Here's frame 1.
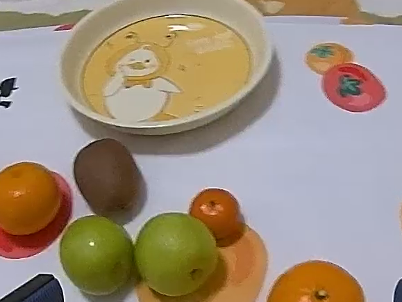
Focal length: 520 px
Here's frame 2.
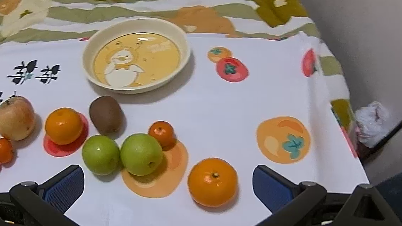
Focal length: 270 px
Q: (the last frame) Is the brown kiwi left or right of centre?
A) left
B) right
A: A) left
